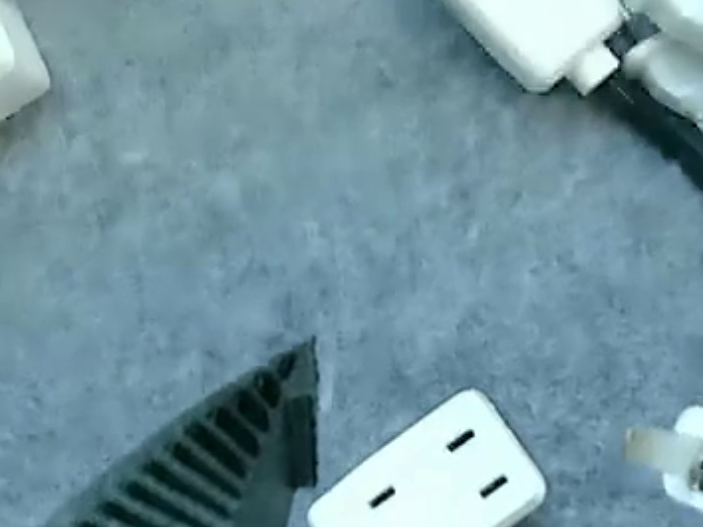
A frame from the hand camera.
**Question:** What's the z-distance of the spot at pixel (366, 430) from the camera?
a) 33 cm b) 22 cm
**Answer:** b)

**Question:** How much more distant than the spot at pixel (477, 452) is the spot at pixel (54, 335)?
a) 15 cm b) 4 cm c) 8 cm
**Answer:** b)

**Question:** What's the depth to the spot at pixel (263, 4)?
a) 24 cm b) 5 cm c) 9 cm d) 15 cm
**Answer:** a)

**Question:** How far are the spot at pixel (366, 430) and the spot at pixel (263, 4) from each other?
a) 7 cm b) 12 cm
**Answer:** b)

